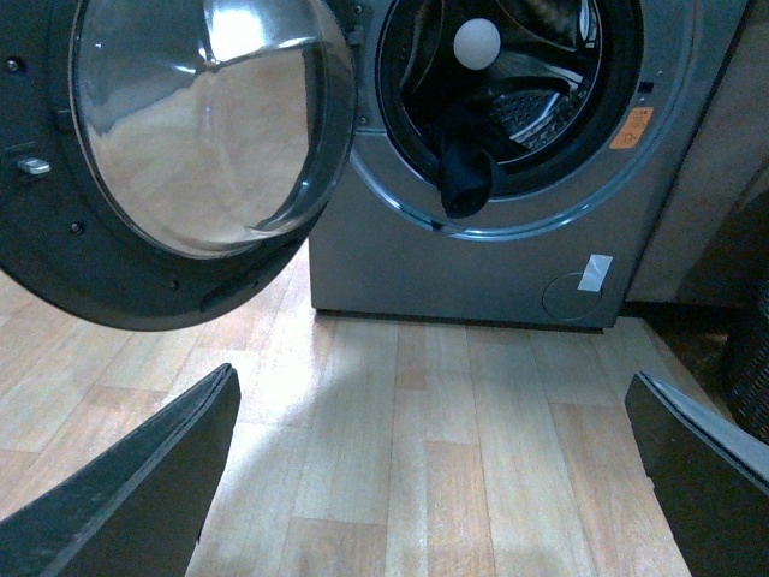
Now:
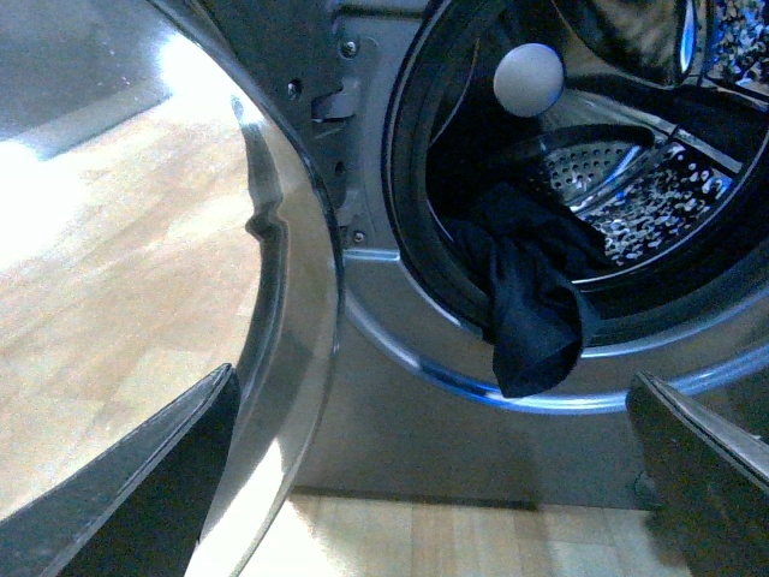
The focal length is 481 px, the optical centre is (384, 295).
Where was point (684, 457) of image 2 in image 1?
on the gripper
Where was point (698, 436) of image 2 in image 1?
on the gripper
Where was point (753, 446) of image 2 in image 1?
on the gripper
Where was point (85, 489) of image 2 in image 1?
on the gripper
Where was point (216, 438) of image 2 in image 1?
on the gripper
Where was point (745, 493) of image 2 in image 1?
on the gripper
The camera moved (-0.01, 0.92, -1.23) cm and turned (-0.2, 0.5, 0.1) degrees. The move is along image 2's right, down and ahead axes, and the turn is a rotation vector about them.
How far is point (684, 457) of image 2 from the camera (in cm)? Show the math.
Same point in image 1: it moves with the camera, so can't triangulate
Depth ~ 8.2 cm
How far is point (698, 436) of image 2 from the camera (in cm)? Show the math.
Same point in image 1: it moves with the camera, so can't triangulate
Depth ~ 7.8 cm
